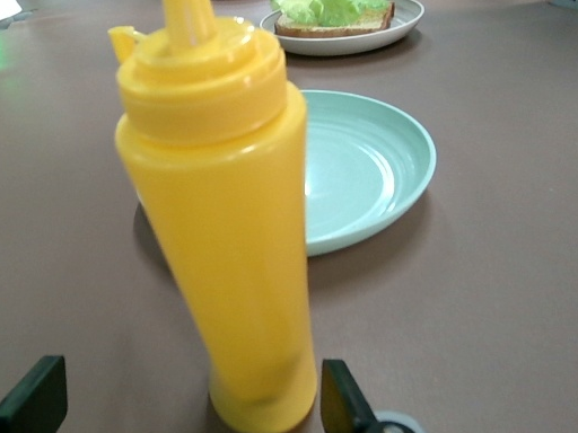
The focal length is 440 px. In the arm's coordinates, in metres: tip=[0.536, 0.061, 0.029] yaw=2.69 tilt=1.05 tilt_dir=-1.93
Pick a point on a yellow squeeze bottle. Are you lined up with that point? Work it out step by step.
Yellow squeeze bottle: at (212, 129)
Going straight down, the gripper lands at: (209, 402)
Gap right in the picture ≈ 0.025 m
Gap up in the picture ≈ -0.017 m, after correcting for the viewing angle (in raw pixels, the point is above the landing spot)
Picture right, in the arm's axes = (cos(yaw), sin(yaw)) = (cos(2.69), sin(2.69)) = (-0.900, 0.436)
Picture up, in the arm's axes = (-sin(yaw), cos(yaw)) = (-0.436, -0.900)
Move = gap right × picture right + gap up × picture up = 0.025 × (-0.900, 0.436) + (-0.017) × (-0.436, -0.900) = (-0.015, 0.026) m
Goal = tip + move = (0.536, 0.061) + (-0.015, 0.026) = (0.521, 0.087) m
Distance to move = √((-0.015)² + 0.026²) = 0.030 m
Lined up (within 0.02 m)? 0.030 ≥ 0.02, so no
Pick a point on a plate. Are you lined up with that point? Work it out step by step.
Plate: at (370, 156)
Going straight down, the gripper lands at: (209, 402)
Gap right in the picture ≈ 0.112 m
Gap up in the picture ≈ 0.173 m
Picture right, in the arm's axes = (cos(yaw), sin(yaw)) = (cos(2.69), sin(2.69)) = (-0.900, 0.436)
Picture up, in the arm's axes = (-sin(yaw), cos(yaw)) = (-0.436, -0.900)
Move = gap right × picture right + gap up × picture up = 0.112 × (-0.900, 0.436) + 0.173 × (-0.436, -0.900) = (-0.176, -0.107) m
Goal = tip + move = (0.536, 0.061) + (-0.176, -0.107) = (0.360, -0.046) m
Distance to move = √((-0.176)² + (-0.107)²) = 0.206 m
Lined up (within 0.02 m)? 0.206 ≥ 0.02, so no
